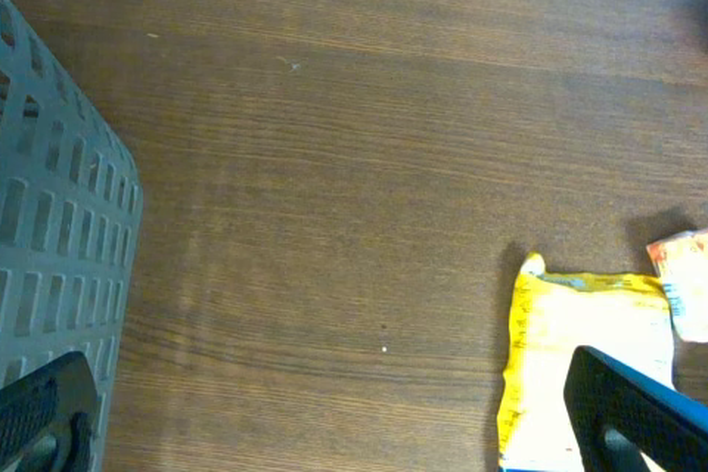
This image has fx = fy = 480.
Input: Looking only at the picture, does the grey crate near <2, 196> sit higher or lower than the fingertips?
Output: higher
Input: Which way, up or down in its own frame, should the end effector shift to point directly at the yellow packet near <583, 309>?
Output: down
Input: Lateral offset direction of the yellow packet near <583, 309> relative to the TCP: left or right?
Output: right
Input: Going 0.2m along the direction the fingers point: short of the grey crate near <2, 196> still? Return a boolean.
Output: false
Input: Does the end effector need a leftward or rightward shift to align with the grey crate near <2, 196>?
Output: left
